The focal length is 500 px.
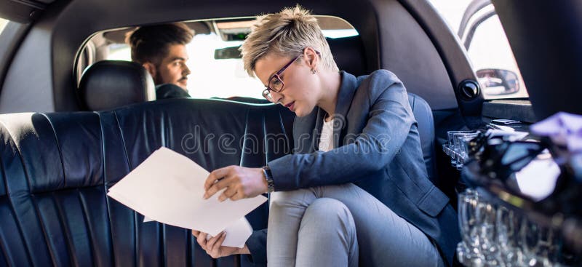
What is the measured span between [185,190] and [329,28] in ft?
4.24

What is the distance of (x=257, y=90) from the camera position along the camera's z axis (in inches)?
92.9

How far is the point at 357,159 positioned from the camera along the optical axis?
1.23 m

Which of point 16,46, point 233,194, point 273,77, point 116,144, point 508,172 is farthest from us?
point 16,46

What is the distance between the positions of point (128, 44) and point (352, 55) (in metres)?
1.28

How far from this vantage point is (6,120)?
1631mm

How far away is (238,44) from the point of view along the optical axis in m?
2.34

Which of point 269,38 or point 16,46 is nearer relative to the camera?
point 269,38

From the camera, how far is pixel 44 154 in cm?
164

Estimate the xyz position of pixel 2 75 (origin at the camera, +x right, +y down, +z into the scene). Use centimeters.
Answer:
(-123, -25, 214)

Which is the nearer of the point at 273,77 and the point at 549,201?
the point at 549,201

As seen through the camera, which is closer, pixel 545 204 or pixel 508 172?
pixel 545 204

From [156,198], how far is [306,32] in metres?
0.66

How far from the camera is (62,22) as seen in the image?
2076mm

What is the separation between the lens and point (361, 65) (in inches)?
79.0

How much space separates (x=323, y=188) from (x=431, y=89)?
903 mm

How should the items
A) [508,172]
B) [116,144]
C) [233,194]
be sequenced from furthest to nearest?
[116,144]
[233,194]
[508,172]

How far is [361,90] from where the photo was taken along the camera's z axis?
1.50 meters

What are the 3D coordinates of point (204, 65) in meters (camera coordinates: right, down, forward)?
(-0.44, -0.34, 2.54)

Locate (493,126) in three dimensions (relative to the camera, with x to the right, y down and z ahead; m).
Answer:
(0.57, -0.02, 1.42)

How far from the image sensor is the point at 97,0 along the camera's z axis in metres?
2.10

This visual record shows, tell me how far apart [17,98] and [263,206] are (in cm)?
119

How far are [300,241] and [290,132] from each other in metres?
0.75
